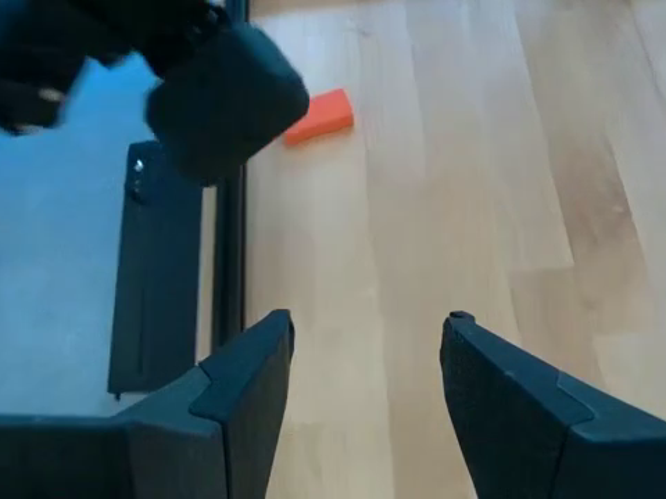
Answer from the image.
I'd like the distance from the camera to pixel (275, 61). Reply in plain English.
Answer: Depth: 179 millimeters.
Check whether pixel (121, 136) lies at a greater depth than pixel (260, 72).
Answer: yes
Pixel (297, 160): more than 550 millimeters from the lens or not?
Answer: no
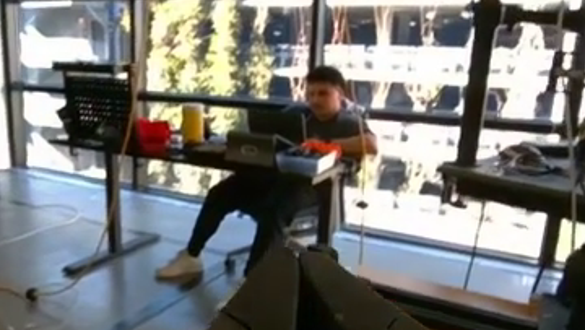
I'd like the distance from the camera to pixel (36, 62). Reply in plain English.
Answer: Depth: 4498 millimeters.
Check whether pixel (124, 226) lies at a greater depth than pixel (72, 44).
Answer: no
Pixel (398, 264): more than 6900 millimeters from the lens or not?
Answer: no
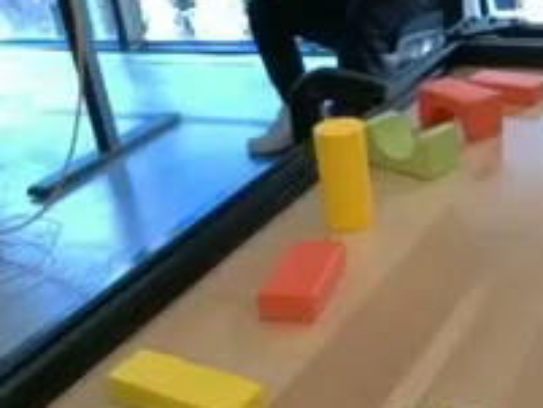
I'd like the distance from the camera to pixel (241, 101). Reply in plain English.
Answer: Depth: 3611 millimeters.
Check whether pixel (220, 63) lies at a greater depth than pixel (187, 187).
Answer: yes
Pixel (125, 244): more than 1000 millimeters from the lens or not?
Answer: yes
